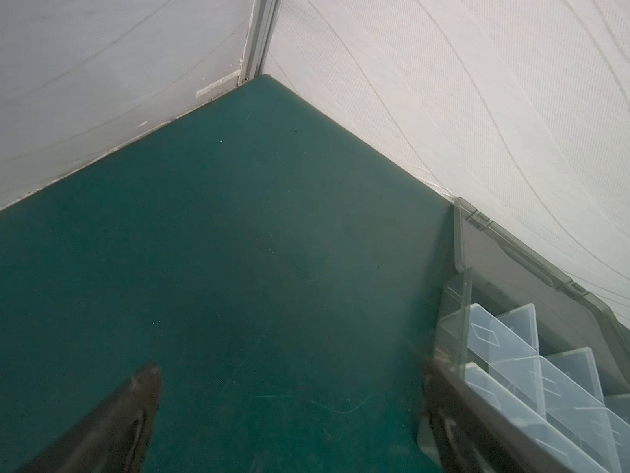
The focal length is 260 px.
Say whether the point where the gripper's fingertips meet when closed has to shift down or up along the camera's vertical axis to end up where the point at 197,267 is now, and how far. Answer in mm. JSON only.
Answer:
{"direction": "up", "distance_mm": 21}

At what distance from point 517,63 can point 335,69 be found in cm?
25.1

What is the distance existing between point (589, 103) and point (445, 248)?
0.237 metres

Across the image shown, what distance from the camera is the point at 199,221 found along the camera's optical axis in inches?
10.36

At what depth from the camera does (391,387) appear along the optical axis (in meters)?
0.264

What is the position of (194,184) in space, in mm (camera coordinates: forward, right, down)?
(284, -136, -54)

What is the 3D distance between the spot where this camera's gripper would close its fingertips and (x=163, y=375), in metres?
0.145

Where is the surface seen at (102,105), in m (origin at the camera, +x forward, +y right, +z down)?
(0.271, -0.238, -0.137)

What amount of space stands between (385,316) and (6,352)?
31.2 centimetres

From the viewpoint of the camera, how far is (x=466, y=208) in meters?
0.499

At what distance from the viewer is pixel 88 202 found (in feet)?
0.733

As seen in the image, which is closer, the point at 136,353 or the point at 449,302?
the point at 136,353

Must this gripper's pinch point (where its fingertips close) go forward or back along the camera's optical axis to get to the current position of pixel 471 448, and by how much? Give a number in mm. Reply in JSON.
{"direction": "back", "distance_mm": 17}

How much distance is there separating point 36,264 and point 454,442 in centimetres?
27.5

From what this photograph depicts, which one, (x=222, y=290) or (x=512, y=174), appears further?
(x=512, y=174)

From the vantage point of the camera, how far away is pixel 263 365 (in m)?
0.222

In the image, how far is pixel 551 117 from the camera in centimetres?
38.9

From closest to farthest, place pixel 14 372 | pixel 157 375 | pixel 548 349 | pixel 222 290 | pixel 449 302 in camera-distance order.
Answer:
pixel 157 375, pixel 14 372, pixel 222 290, pixel 449 302, pixel 548 349

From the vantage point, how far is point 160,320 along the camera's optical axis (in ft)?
0.667

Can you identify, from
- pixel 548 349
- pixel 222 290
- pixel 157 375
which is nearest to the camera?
pixel 157 375

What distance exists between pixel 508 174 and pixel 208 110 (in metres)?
0.474

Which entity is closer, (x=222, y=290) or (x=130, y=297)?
(x=130, y=297)

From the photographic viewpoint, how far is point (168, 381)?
18.6 cm

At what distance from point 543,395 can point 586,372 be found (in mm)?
104

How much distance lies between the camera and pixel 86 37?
0.720 feet

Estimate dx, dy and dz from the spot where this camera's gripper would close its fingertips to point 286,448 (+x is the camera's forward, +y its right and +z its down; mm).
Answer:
(105, -12, 98)

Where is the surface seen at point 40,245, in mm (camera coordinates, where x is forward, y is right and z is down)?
(191, -218, 7)
